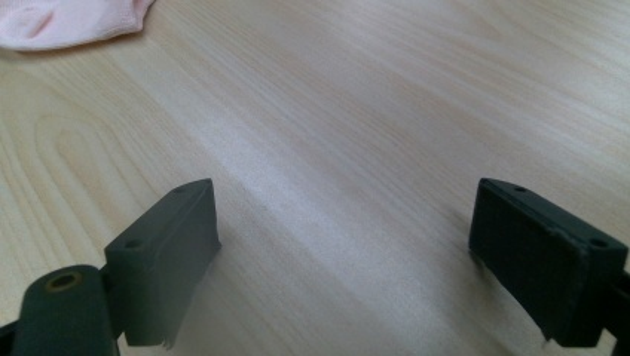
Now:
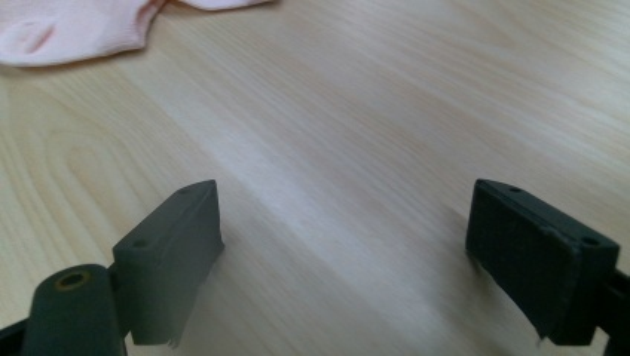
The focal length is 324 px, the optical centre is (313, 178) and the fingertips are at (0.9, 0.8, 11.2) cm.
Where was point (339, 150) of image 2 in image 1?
[322, 137]
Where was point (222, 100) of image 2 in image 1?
[209, 87]
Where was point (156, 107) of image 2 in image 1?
[145, 92]
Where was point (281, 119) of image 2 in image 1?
[267, 106]
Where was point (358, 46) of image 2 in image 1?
[346, 36]
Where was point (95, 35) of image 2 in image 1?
[93, 20]
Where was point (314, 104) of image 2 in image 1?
[299, 92]
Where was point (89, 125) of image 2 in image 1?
[80, 109]
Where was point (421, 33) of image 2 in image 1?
[410, 25]
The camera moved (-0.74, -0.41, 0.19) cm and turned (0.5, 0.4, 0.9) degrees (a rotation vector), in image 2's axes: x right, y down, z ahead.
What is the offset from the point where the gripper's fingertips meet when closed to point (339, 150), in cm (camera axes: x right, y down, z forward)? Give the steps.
Same point in image 1: (322, 137)
Lens distortion: small
Without the rotation = (322, 137) rotated by (-0.5, -0.4, -0.9) degrees = (319, 140)
Disparity in x = 319 − 339 = -20 px
Pixels from centre = 319 − 313 = 6 px
Depth = (focal length × move right − pixels from centre × move ahead) ÷ disparity = (324 × (-0.74) − 6 × 0.19) ÷ (-20) = (-239.76 − 1.14) ÷ (-20) = -240.9 ÷ (-20) = 12.0 cm
Right of the camera = (x − centre x) × depth ÷ focal length = (339 − 313) × 12.0 ÷ 324 = 1.0 cm
Down from the camera = (y − centre y) × depth ÷ focal length = (150 − 178) × 12.0 ÷ 324 = -1.0 cm
Offset = (right, down, depth) − fingertips = (1.0, -1.0, 12.0) − (0.9, 0.8, 11.2) = (0.1, -1.8, 0.8) cm
If I closed now, would that point be between the fingertips? maybe
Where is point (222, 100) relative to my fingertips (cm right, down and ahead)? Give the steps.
Same point in image 1: (209, 87)
Lens distortion: small
Without the rotation = (209, 87) rotated by (-0.5, -0.4, -0.9) degrees = (205, 91)
Disparity in x = 205 − 222 = -17 px
Pixels from centre = 205 − 313 = -108 px
Depth = (focal length × move right − pixels from centre × move ahead) ÷ disparity = (324 × (-0.74) − (-108) × 0.19) ÷ (-17) = (-239.76 − (-20.52)) ÷ (-17) = -219.24 ÷ (-17) = 12.9 cm
Right of the camera = (x − centre x) × depth ÷ focal length = (222 − 313) × 12.9 ÷ 324 = -3.6 cm
Down from the camera = (y − centre y) × depth ÷ focal length = (100 − 178) × 12.9 ÷ 324 = -3.1 cm
Offset = (right, down, depth) − fingertips = (-3.6, -3.1, 12.9) − (0.9, 0.8, 11.2) = (-4.5, -3.9, 1.7) cm
If I closed now, would that point be between the fingertips? no
